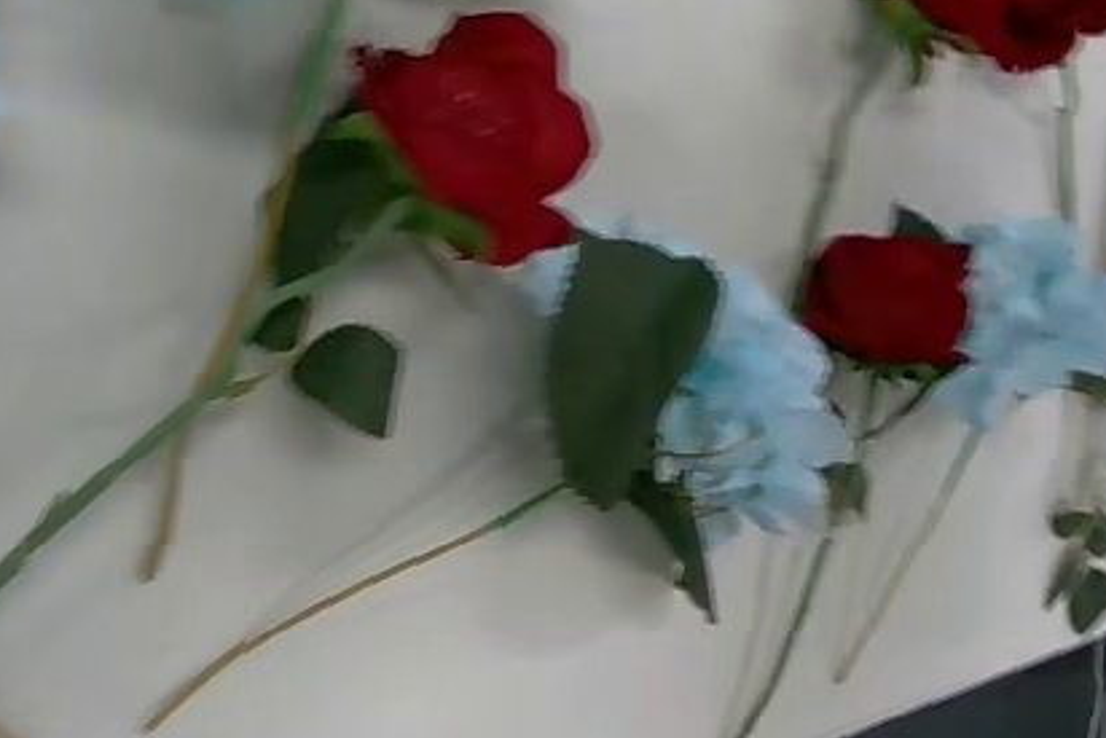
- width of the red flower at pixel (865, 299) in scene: 75 mm.
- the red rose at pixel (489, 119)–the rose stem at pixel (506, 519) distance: 179 mm.
